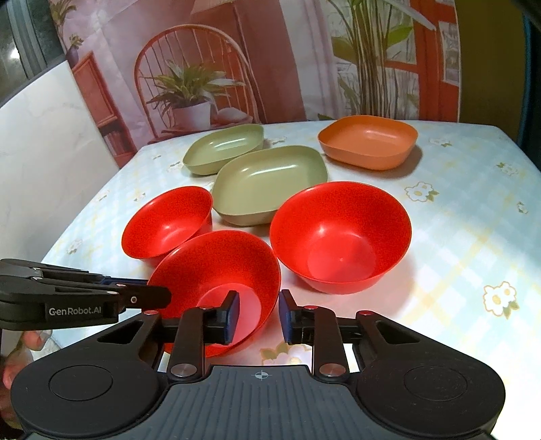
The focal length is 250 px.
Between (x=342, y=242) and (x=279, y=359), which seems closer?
(x=279, y=359)

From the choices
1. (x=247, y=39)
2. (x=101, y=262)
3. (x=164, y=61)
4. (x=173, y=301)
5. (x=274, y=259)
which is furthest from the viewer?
(x=164, y=61)

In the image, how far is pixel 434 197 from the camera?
0.806 ft

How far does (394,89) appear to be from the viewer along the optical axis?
0.420 m

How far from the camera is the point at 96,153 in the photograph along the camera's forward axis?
950 millimetres

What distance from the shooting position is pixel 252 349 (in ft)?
0.615

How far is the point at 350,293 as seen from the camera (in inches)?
7.49

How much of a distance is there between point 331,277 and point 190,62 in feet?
2.080

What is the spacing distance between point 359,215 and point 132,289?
0.671 feet

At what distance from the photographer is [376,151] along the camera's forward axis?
33.9 centimetres

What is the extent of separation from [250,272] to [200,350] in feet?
0.441

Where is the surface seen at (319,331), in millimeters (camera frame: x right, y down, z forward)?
(19, 31, 76)

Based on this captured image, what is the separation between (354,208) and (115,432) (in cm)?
23.9

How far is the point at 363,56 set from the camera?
0.401 metres

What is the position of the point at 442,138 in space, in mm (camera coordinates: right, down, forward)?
(321, -171, 335)

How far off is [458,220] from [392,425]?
0.267 m

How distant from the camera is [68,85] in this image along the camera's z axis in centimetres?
71.4

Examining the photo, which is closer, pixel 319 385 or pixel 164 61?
pixel 319 385

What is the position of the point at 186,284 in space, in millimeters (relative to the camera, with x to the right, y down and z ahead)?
(-61, 40, 203)

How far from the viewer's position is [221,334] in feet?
0.291

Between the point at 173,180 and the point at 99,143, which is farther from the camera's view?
the point at 99,143

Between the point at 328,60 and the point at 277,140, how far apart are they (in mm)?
238

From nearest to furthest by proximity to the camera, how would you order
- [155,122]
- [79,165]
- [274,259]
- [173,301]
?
1. [274,259]
2. [173,301]
3. [155,122]
4. [79,165]
